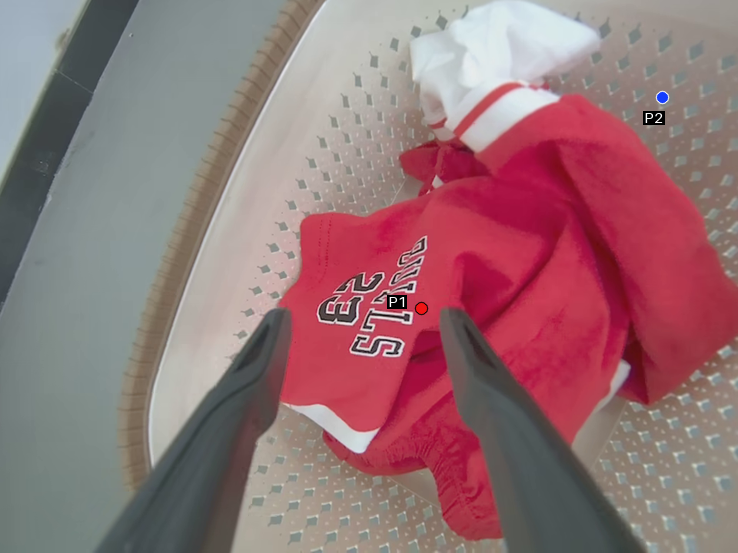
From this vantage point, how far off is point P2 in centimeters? 17.0 centimetres
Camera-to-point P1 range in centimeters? 16.4 centimetres
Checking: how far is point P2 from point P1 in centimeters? 15.1 centimetres
